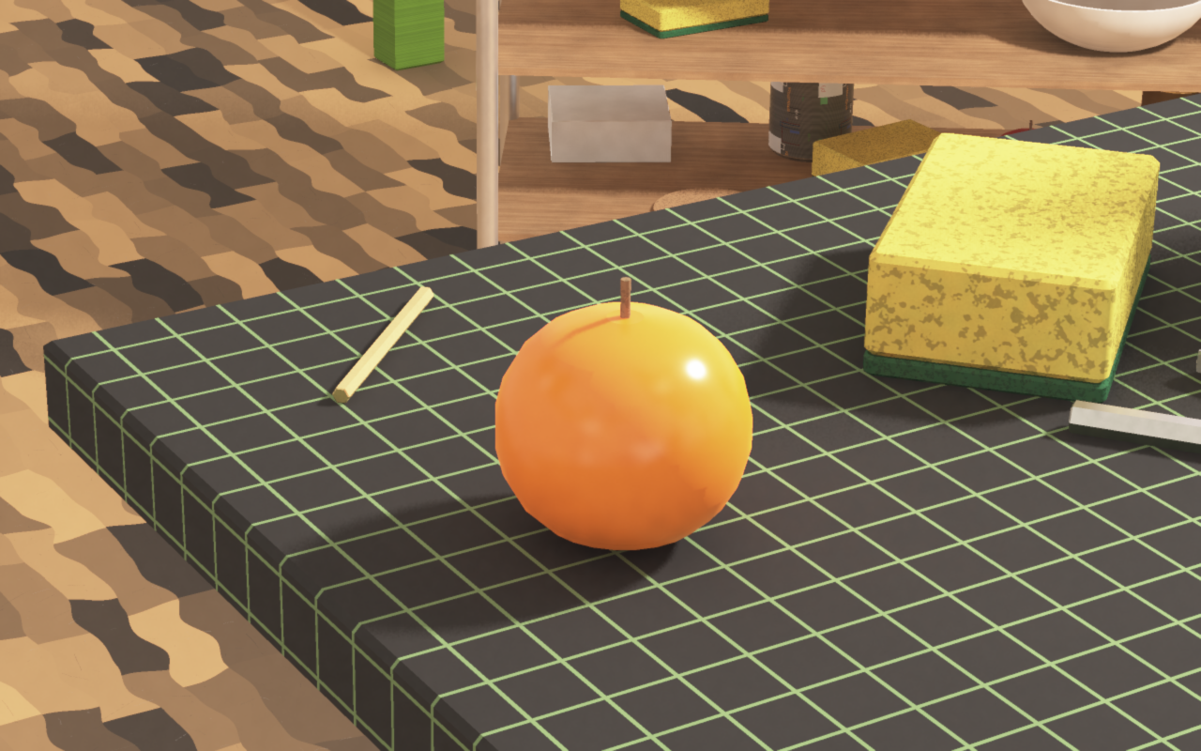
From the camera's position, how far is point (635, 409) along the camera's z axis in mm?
738

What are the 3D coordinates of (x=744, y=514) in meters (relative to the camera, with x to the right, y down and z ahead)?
(0.037, 0.036, 0.792)

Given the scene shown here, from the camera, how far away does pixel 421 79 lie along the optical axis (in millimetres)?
3809

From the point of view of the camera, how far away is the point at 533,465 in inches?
29.47

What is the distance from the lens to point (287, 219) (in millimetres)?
3376

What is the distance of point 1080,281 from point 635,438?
16.8 centimetres

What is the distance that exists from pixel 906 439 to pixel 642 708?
0.531ft

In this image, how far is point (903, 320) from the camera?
0.862 metres

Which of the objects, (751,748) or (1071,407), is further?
(1071,407)

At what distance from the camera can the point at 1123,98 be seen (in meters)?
3.780

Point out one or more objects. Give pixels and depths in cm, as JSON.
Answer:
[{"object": "sponge", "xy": [1012, 268], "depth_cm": 84.9}]

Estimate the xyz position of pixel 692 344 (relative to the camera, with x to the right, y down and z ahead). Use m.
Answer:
(0.023, -0.008, 0.753)

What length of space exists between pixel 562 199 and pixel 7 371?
683mm

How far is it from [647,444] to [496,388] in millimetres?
130

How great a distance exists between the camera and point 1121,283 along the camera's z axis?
2.808ft

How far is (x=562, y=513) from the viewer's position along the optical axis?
751mm

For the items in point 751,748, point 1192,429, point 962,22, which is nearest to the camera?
point 751,748
